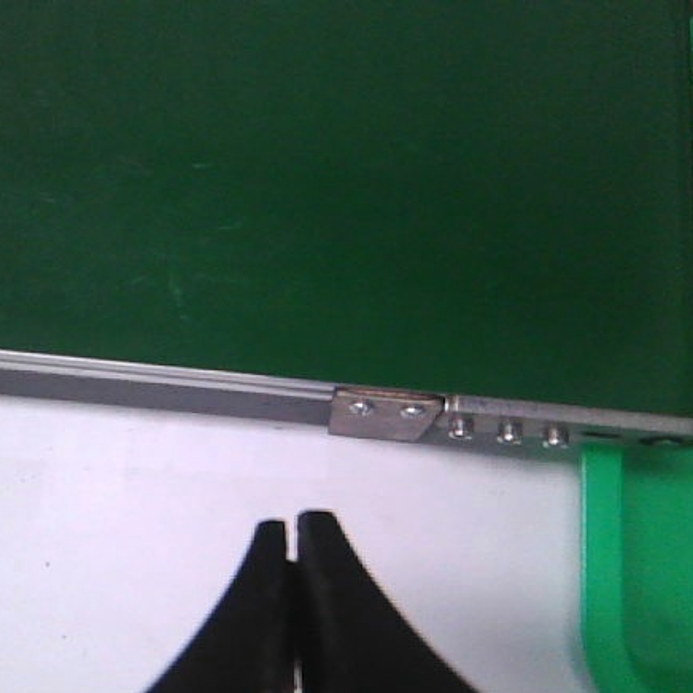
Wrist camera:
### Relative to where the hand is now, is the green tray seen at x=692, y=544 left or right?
right

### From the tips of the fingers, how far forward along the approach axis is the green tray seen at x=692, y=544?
14.9 cm

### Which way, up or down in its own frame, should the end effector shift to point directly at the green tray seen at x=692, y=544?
down

